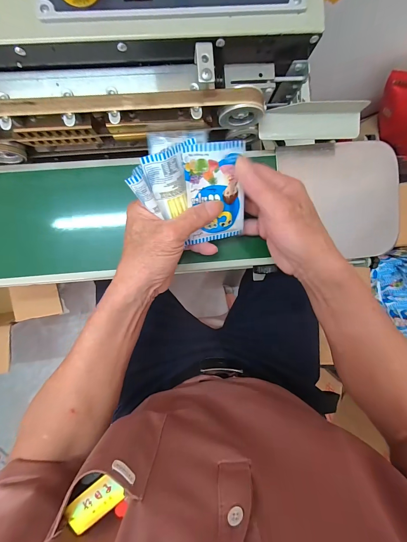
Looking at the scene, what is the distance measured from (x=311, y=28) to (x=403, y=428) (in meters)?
0.399

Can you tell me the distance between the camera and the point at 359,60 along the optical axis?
2.531 feet

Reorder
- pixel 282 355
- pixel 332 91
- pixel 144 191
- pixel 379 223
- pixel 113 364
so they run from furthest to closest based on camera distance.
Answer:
pixel 332 91, pixel 282 355, pixel 379 223, pixel 113 364, pixel 144 191

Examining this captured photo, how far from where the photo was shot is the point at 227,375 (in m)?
0.409

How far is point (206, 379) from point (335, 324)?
19.6 centimetres

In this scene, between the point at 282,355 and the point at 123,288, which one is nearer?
the point at 123,288

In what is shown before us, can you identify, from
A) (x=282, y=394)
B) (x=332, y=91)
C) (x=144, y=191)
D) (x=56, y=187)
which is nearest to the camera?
(x=144, y=191)

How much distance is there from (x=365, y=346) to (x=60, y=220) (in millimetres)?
672

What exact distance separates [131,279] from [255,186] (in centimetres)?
15.1

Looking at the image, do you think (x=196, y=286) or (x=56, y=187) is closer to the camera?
(x=56, y=187)

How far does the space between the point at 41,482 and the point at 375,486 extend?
0.931 ft

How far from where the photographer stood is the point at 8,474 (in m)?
0.245

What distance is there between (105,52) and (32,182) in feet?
1.395

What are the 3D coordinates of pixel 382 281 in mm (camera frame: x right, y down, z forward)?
(442, 27, 650)

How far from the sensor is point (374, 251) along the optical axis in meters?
0.382

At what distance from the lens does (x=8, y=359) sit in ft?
2.339

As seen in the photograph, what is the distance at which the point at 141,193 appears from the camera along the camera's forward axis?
0.253 m

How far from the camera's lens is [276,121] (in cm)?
30.7

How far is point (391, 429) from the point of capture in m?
0.285

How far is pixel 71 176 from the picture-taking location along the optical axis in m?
0.633

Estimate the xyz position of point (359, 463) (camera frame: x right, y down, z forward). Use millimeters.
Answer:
(140, 172, 235)

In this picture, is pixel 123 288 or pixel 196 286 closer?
pixel 123 288

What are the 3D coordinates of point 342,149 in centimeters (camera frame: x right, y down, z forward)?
(19.7, -17.1, 37.2)
